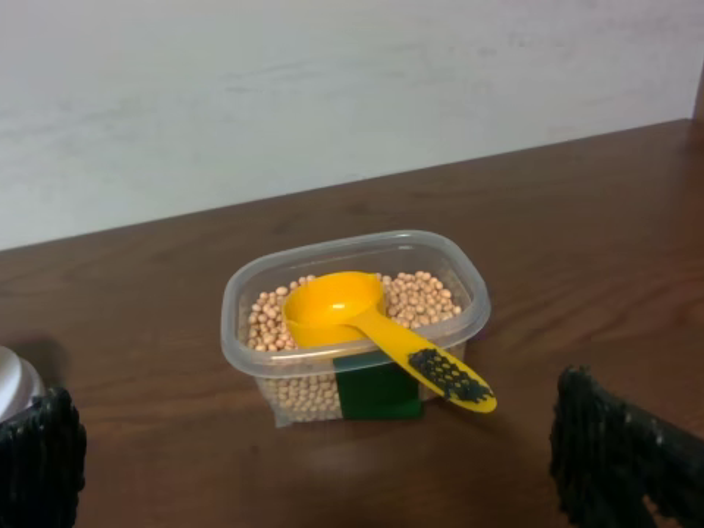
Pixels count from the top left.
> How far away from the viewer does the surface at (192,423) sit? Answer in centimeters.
31 centimeters, roughly.
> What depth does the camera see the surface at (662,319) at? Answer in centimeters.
It's roughly 35 centimeters from the lens.
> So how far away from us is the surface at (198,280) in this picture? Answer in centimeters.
Close to 46 centimeters.
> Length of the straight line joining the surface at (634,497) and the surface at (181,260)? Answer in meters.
It comes to 0.48 meters.
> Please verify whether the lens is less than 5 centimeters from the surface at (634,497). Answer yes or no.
No.
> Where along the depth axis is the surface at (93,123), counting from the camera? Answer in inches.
21 inches or so.
